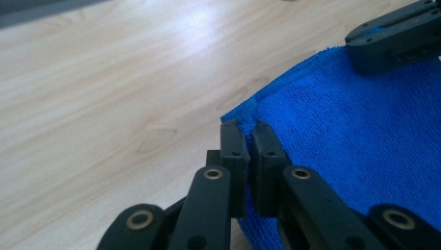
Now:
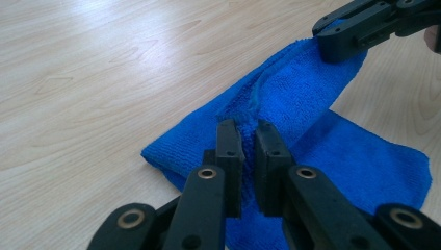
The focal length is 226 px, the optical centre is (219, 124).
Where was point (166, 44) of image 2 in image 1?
hidden
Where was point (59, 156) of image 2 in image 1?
out of view
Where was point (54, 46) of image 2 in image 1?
[152, 79]
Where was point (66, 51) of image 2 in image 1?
[165, 88]
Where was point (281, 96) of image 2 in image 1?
moved
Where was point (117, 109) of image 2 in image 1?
hidden
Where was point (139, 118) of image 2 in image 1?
hidden
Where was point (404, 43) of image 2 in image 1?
out of view
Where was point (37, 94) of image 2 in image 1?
[140, 152]
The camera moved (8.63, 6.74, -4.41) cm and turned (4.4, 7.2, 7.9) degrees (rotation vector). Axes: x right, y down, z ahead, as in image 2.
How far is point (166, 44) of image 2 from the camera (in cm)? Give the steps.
Match in image 1: hidden, so can't triangulate
Estimated depth ≈ 25.8 cm
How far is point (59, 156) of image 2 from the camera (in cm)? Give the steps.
Match in image 1: out of view, so can't triangulate
Estimated depth ≈ 16.2 cm
